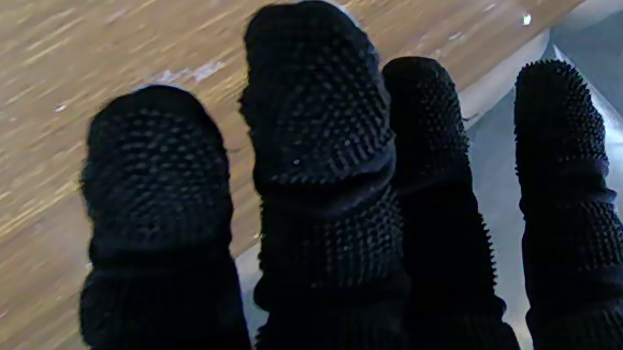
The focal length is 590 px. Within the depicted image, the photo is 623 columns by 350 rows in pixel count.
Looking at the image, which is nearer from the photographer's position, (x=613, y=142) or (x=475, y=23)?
(x=475, y=23)

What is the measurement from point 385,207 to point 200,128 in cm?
2.9

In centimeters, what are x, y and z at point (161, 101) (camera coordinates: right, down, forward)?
(-2.0, -1.0, 8.6)

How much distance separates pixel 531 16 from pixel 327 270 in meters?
0.386

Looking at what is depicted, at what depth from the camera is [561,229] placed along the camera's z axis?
111 mm

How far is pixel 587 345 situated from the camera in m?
0.103

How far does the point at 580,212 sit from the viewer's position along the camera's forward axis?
11.0 cm

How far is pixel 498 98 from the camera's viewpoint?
49.8cm

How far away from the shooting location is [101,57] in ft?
0.532

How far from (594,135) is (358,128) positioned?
6.8 cm

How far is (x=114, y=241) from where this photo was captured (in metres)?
0.090

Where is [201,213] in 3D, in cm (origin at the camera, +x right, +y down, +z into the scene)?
(-1.5, 0.5, 8.9)

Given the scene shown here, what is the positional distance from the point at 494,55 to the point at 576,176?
1.138 feet

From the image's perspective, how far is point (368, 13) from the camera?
236mm

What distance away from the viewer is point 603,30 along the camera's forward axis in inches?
19.59

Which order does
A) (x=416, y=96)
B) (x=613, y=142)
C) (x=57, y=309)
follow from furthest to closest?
(x=613, y=142) > (x=57, y=309) > (x=416, y=96)

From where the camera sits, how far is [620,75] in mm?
482

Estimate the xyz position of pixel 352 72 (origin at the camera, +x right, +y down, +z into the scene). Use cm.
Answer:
(0.5, -1.3, 7.3)

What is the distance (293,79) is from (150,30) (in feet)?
0.339

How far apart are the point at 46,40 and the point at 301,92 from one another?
96mm

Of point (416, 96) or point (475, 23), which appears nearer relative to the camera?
point (416, 96)

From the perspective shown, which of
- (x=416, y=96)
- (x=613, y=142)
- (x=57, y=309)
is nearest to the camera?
(x=416, y=96)

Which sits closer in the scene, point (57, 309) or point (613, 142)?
point (57, 309)
